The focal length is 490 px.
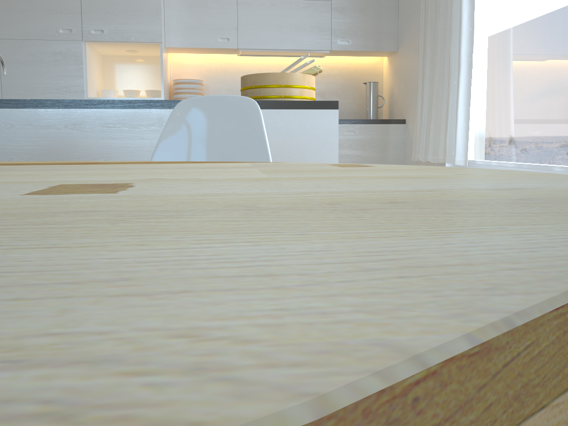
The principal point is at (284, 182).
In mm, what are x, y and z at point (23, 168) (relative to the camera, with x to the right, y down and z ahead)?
(-371, -19, 699)

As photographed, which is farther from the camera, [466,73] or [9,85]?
[9,85]

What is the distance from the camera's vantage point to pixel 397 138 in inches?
164

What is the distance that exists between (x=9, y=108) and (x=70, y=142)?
28 cm

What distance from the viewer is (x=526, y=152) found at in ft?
8.80

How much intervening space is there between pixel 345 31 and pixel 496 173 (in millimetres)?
3935

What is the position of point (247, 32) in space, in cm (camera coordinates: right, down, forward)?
(-31, -126, 413)

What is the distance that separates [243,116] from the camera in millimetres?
1401

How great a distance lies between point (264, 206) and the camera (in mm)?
275

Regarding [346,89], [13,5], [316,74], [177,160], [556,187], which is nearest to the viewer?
[556,187]

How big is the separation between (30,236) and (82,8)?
13.4 ft

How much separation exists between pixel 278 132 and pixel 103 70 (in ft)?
9.08

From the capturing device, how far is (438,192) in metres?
0.34

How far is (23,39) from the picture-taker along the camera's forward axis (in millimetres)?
3719

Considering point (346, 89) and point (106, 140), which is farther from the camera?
point (346, 89)

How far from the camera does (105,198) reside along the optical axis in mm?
319

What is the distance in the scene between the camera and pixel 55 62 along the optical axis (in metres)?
3.76

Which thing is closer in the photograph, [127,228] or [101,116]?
[127,228]

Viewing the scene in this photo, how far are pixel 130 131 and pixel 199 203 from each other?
196 cm

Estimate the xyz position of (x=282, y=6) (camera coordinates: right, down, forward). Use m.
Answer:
(-0.02, -1.48, 4.15)

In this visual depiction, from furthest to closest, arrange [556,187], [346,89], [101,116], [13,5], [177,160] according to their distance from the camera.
1. [346,89]
2. [13,5]
3. [101,116]
4. [177,160]
5. [556,187]

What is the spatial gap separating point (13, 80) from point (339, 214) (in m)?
4.14

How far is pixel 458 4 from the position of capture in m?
3.09
